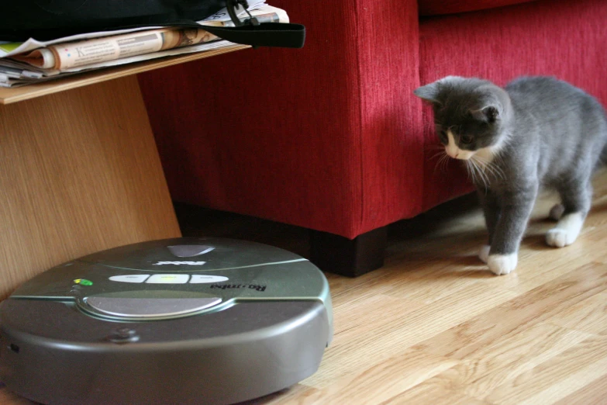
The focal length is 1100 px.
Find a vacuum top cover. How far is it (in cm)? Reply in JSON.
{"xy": [178, 279], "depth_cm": 111.6}
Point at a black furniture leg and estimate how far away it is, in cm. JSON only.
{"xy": [349, 252], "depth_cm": 135.0}
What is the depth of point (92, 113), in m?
1.274
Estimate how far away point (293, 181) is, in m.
1.357
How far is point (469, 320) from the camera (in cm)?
121.7
